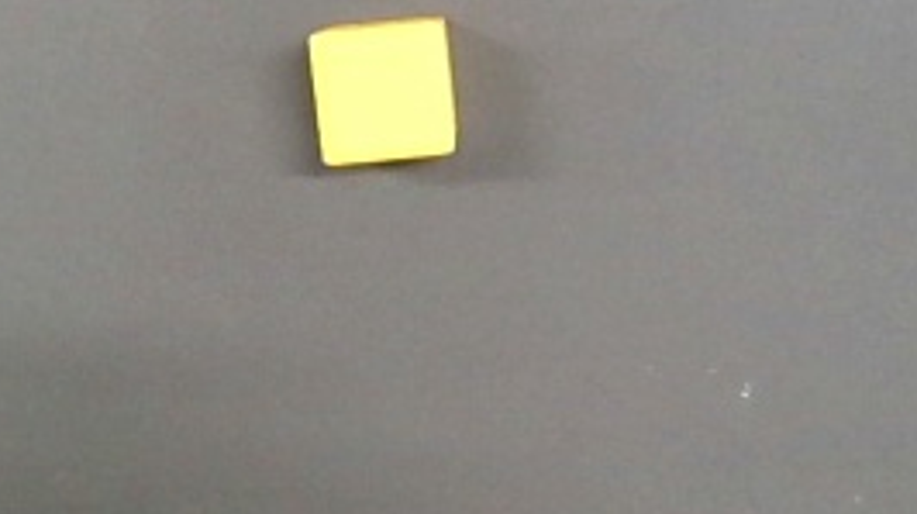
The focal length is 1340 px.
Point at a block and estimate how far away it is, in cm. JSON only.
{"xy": [380, 74], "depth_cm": 49.6}
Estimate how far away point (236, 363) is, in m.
0.574
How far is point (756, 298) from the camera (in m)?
0.557
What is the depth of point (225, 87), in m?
0.553
